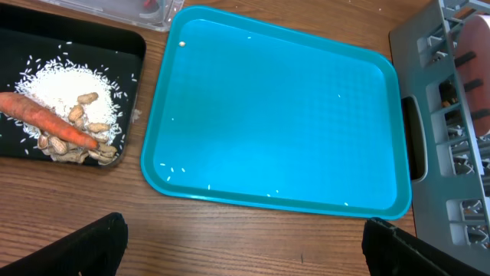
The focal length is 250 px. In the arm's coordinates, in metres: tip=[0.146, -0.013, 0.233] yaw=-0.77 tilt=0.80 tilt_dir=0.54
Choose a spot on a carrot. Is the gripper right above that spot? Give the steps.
Carrot: at (19, 106)
Going straight down, the gripper lands at: (195, 220)
Error right in the picture ≈ -0.205 m
Error up in the picture ≈ 0.118 m
Picture right, in the arm's axes = (cos(yaw), sin(yaw)) = (cos(-0.77), sin(-0.77)) = (0.718, -0.696)
Picture up, in the arm's axes = (-sin(yaw), cos(yaw)) = (0.696, 0.718)
Move = error right * picture right + error up * picture up = -0.205 * (0.718, -0.696) + 0.118 * (0.696, 0.718) = (-0.065, 0.227) m
Goal = tip + move = (0.146, -0.013) + (-0.065, 0.227) = (0.081, 0.214) m
Length of the move = sqrt((-0.065)^2 + 0.227^2) = 0.236 m
Lined up (within 0.02 m)? 0.236 >= 0.02, so no
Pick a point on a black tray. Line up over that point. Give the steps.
Black tray: at (108, 46)
Going straight down, the gripper lands at: (195, 220)
Error right in the picture ≈ -0.140 m
Error up in the picture ≈ 0.232 m
Picture right, in the arm's axes = (cos(yaw), sin(yaw)) = (cos(-0.77), sin(-0.77)) = (0.718, -0.696)
Picture up, in the arm's axes = (-sin(yaw), cos(yaw)) = (0.696, 0.718)
Move = error right * picture right + error up * picture up = -0.140 * (0.718, -0.696) + 0.232 * (0.696, 0.718) = (0.061, 0.264) m
Goal = tip + move = (0.146, -0.013) + (0.061, 0.264) = (0.207, 0.251) m
Length of the move = sqrt(0.061^2 + 0.264^2) = 0.271 m
Lined up before moving (within 0.02 m)? 0.271 >= 0.02, so no
